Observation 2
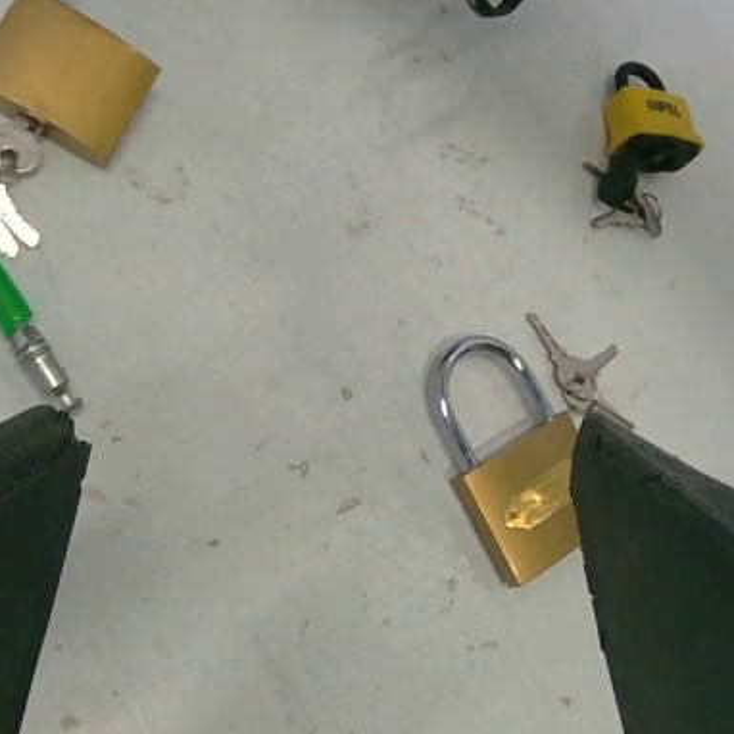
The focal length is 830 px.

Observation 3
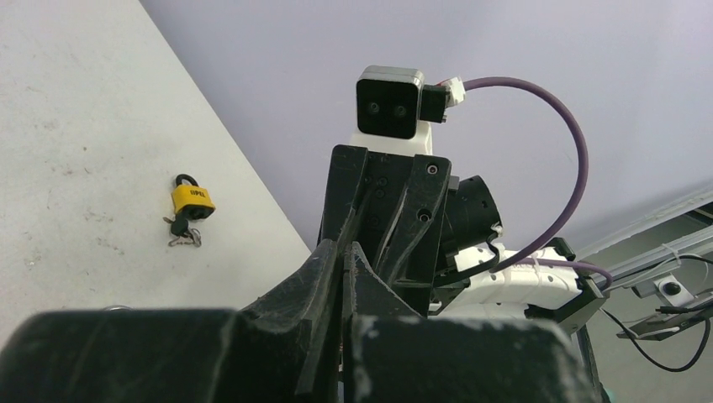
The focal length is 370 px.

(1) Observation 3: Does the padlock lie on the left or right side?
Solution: Left
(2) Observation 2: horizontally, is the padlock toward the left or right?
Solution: Right
